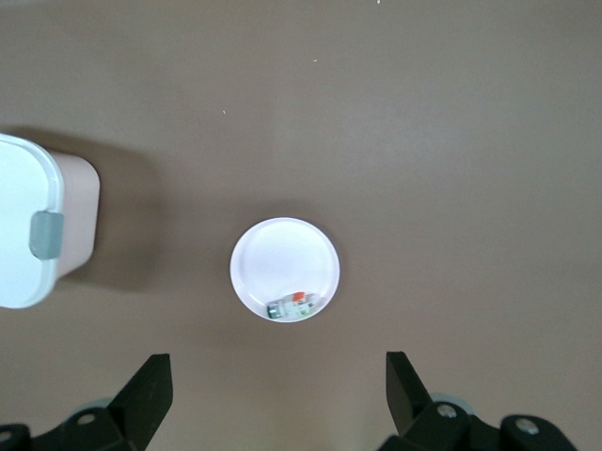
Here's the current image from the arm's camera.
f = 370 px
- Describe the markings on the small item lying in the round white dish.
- It is mostly white and clear with patches of orange, green and dark teal.
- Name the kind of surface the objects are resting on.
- A plain, smooth greyish-brown surface
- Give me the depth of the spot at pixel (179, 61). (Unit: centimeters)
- 58.3 centimetres
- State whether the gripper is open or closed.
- The gripper is open, with its two black fingers spread wide apart.
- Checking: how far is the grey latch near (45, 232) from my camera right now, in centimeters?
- 47.8 centimetres
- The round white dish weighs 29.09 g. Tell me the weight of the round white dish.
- The round white dish weighs 29.09 g.
